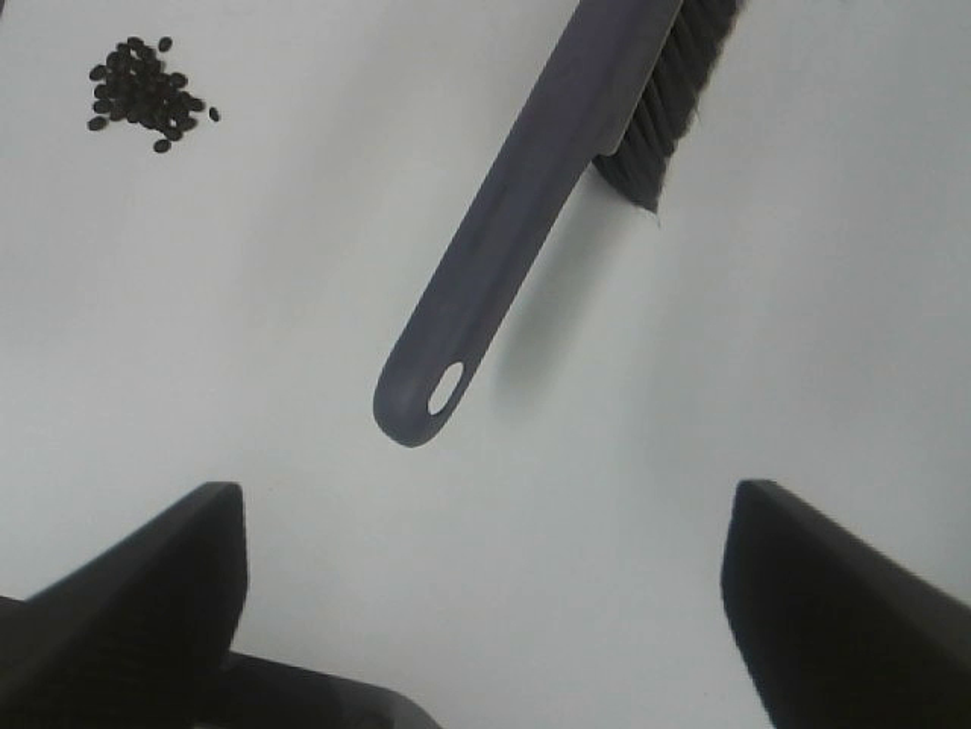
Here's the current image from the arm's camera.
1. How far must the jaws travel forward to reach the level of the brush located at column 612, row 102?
20.6 centimeters
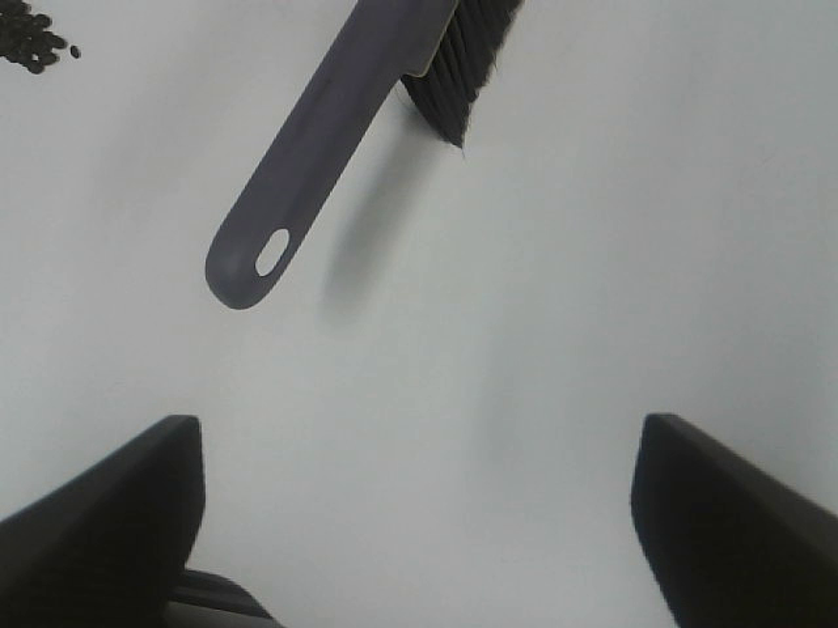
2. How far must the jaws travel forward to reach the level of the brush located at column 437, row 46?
25.1 centimeters
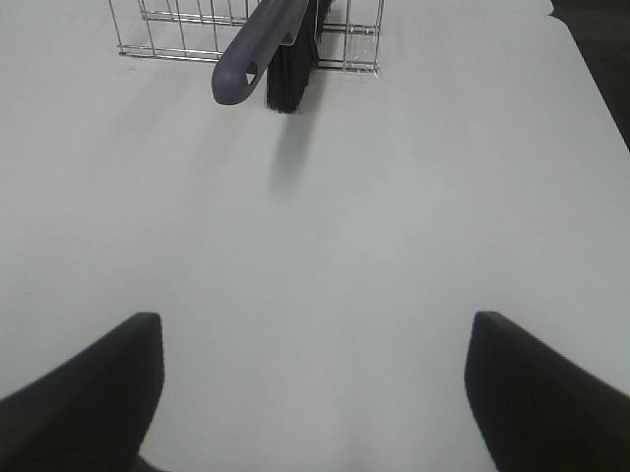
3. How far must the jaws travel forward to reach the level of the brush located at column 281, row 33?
36.4 centimeters
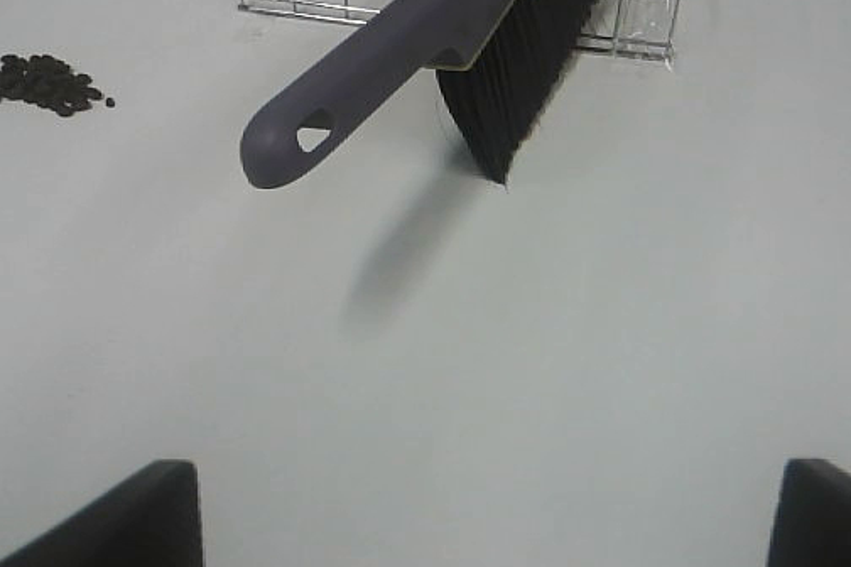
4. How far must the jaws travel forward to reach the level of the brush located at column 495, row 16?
37.6 centimeters
